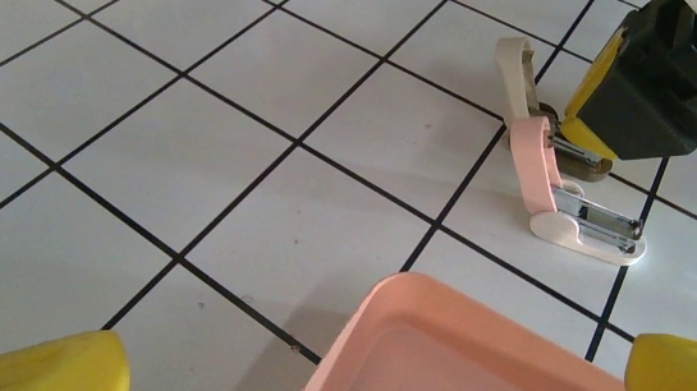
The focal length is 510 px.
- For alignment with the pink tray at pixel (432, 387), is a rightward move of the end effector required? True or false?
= True
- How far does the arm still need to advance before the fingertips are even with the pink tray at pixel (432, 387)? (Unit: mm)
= 96
